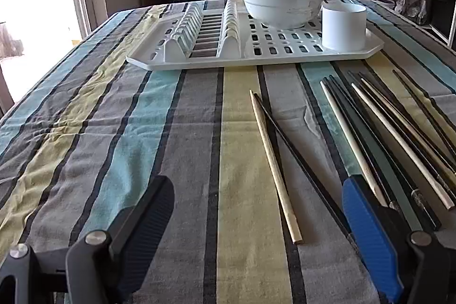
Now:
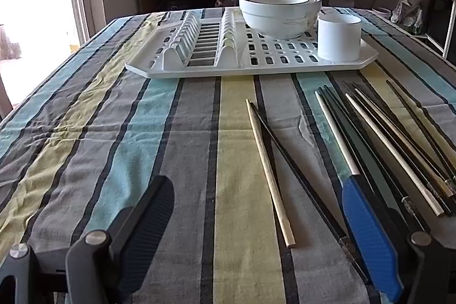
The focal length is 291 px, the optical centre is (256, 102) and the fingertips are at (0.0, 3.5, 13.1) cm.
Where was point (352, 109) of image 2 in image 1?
[359, 99]
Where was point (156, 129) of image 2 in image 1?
[157, 122]
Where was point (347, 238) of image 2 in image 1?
[352, 235]
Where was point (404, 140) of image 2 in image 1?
[413, 130]
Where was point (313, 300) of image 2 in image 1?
[321, 299]
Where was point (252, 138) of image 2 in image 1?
[256, 130]
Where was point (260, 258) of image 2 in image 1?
[265, 256]
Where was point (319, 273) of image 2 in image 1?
[327, 271]
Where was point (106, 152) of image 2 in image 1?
[106, 147]
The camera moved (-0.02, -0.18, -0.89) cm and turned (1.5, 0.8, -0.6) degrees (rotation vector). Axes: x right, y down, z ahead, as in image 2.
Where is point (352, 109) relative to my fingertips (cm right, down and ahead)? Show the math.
Same point in image 1: (359, 99)
Lens distortion: small
Without the rotation = (359, 99) rotated by (-1.5, -0.8, 0.6) degrees = (354, 108)
Shift in x = 354 - 352 = 2 px, too small to triangulate
Estimated depth ~ 33.1 cm
Right of the camera ~ 11.4 cm
Down from the camera ~ 0.8 cm
Offset = (right, down, depth) - fingertips = (11.4, 0.8, 33.1) - (0.0, 3.5, 13.1) = (11.4, -2.7, 20.0) cm
Would the fingertips close on that exact spot? no
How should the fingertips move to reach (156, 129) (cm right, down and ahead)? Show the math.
Same point in image 1: (157, 122)
Lens distortion: small
Without the rotation = (157, 122) rotated by (-1.5, -0.8, 0.6) degrees = (152, 129)
Shift in x = 152 - 156 = -4 px, too small to triangulate
Estimated depth ~ 29.7 cm
Right of the camera ~ -10.7 cm
Down from the camera ~ 2.8 cm
Offset = (right, down, depth) - fingertips = (-10.7, 2.8, 29.7) - (0.0, 3.5, 13.1) = (-10.7, -0.7, 16.6) cm
Would the fingertips close on that exact spot? no
